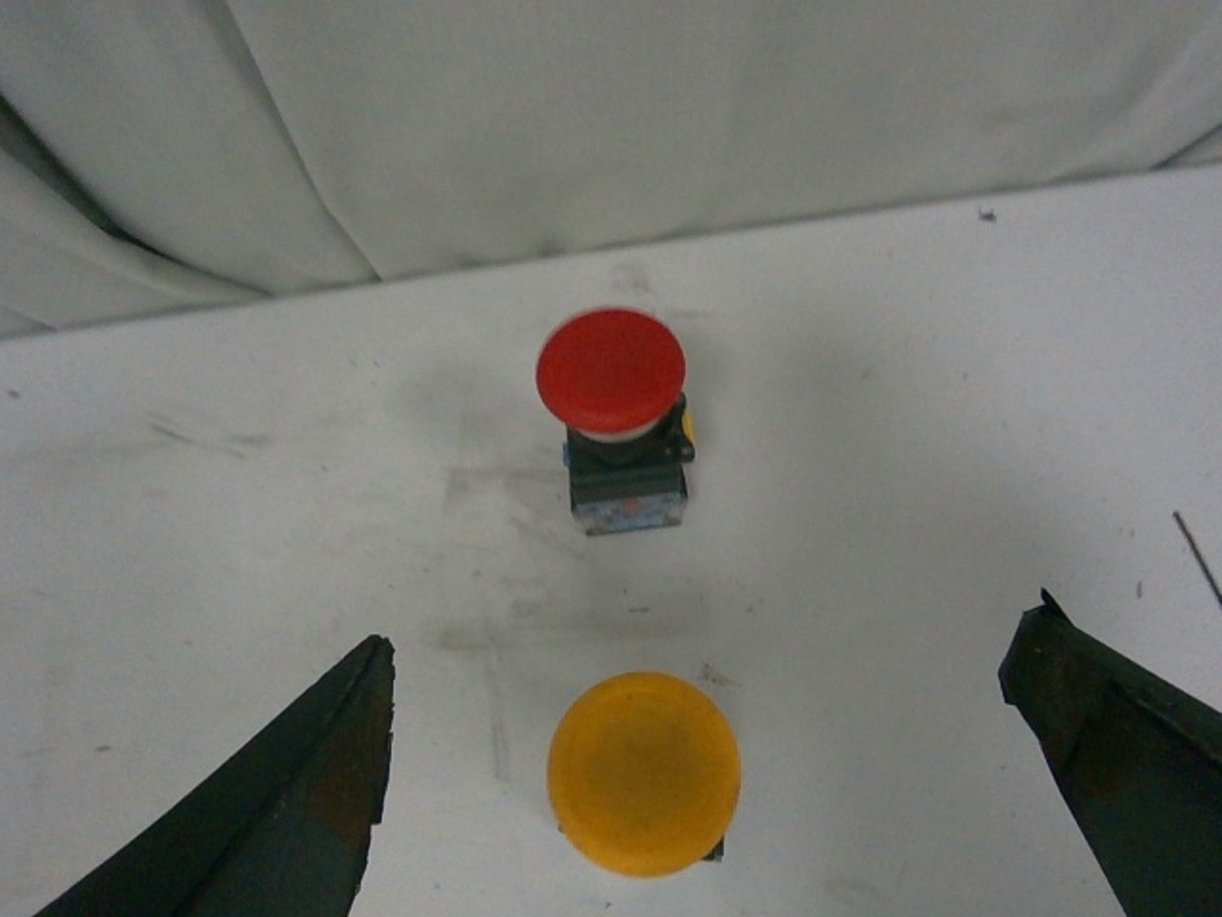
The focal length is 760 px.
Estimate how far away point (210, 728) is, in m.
0.228
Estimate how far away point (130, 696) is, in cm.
23.5
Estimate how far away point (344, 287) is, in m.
0.304
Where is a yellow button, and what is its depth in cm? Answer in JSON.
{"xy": [642, 763], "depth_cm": 14.6}
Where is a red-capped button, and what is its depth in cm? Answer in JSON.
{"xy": [608, 373], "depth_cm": 18.8}
